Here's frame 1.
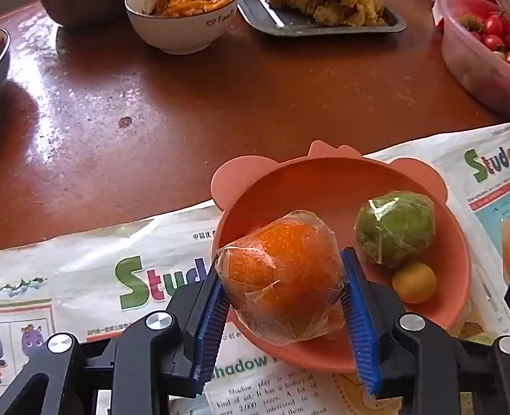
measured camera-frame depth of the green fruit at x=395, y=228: 0.18 meters
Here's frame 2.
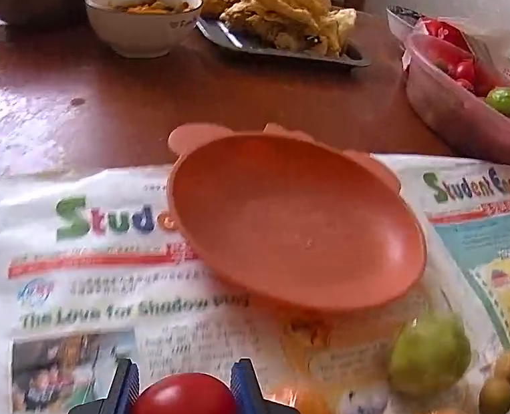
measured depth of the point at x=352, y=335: 0.21 meters
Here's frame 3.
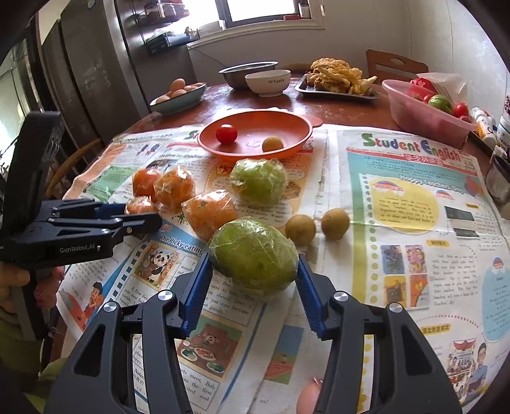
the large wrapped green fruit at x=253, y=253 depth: 0.10 meters
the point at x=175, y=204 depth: 0.19 meters
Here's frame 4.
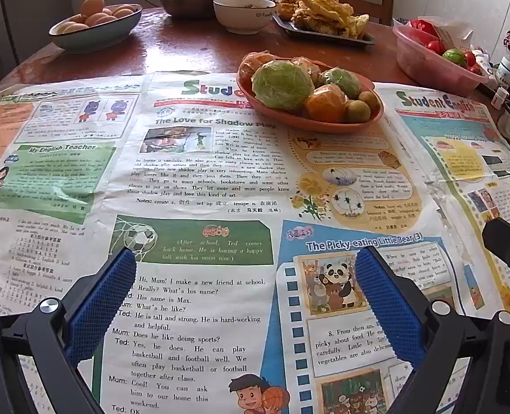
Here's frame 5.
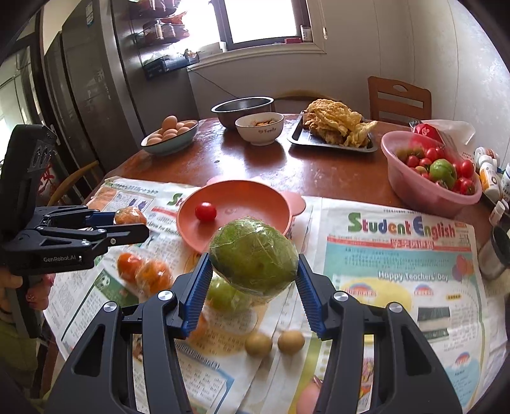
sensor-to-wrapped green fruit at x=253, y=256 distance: 0.10 meters
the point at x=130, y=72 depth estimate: 0.63 meters
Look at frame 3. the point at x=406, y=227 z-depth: 0.13 meters
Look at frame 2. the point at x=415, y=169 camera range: 0.34 meters
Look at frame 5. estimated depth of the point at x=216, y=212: 0.27 meters
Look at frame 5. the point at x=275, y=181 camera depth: 0.33 meters
